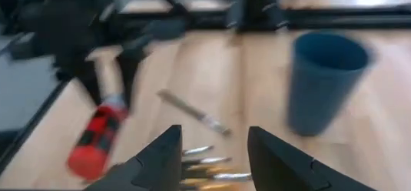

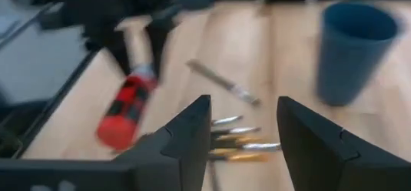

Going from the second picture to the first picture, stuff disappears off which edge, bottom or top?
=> bottom
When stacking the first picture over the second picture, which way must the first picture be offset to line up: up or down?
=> up
